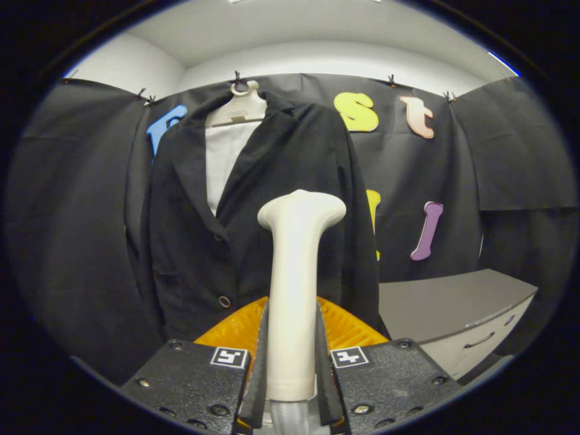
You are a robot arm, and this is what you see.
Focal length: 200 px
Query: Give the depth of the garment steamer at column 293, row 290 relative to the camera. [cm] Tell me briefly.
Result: Approximately 12 cm.
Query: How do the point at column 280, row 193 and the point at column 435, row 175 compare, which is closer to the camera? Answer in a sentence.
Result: The point at column 280, row 193 is closest.
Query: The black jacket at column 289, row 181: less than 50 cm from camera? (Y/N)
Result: Y
